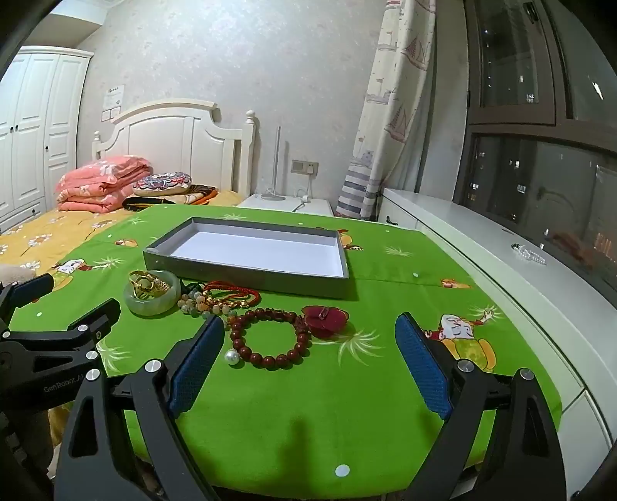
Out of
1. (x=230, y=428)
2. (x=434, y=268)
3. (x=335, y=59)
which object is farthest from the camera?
(x=335, y=59)

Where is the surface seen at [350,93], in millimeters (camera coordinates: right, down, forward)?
(258, -1037, 1267)

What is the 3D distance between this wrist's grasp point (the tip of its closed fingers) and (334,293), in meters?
0.168

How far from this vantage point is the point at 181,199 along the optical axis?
43.61 inches

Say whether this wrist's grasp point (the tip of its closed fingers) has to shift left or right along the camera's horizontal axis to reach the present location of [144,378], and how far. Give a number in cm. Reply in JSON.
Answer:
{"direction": "left", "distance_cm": 5.8}

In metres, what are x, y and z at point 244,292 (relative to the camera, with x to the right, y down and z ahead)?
(-0.082, 0.047, 0.285)

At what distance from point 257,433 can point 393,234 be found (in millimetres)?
527

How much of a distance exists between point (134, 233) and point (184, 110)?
1344mm

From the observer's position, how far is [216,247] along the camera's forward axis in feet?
1.265

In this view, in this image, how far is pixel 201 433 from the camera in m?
0.122

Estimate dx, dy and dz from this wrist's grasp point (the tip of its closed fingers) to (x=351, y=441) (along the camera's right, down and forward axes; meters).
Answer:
(0.029, 0.101, 0.004)

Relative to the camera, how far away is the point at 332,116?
1.337 meters

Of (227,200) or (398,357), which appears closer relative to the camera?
(398,357)

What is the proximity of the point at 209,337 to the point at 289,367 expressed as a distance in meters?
0.124

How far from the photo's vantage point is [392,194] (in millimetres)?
897

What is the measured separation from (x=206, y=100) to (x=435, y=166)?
143.8 cm

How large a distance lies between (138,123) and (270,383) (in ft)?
6.492

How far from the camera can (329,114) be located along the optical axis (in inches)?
52.32

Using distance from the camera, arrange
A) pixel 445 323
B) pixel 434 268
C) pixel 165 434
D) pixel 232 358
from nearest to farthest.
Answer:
pixel 165 434
pixel 232 358
pixel 445 323
pixel 434 268

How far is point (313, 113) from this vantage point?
132.7 centimetres

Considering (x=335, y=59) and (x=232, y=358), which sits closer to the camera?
(x=232, y=358)

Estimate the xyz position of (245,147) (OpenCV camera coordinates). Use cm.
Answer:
(-41.2, -68.2, 136.8)

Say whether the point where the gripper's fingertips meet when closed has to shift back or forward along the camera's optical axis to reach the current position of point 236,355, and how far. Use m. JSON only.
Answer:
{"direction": "forward", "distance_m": 0.059}

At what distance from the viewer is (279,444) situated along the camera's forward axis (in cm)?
12.7

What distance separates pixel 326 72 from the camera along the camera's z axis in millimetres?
1208

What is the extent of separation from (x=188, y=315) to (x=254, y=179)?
1.410 m
